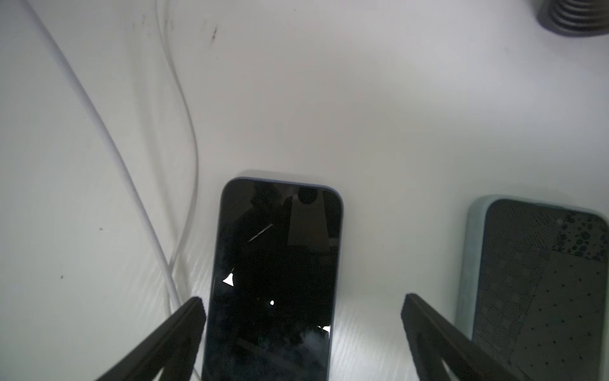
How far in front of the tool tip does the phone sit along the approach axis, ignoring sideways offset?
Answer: 0.030 metres
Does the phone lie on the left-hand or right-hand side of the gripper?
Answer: left
